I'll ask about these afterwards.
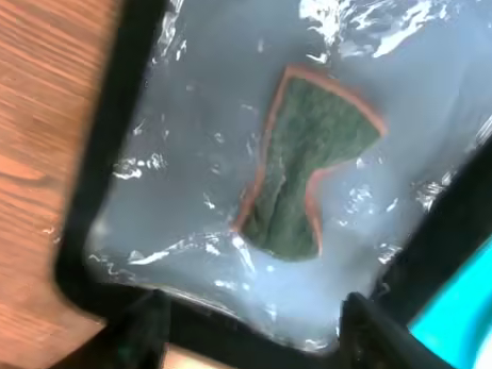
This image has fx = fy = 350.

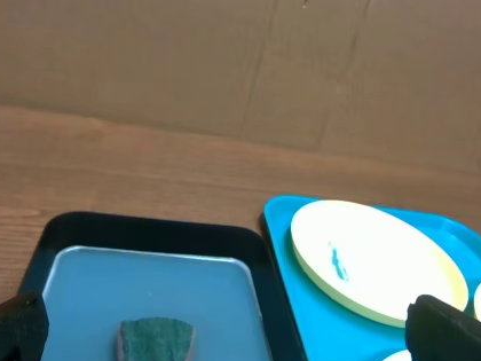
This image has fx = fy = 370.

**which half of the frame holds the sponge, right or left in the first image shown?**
Right.

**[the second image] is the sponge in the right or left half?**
Left.

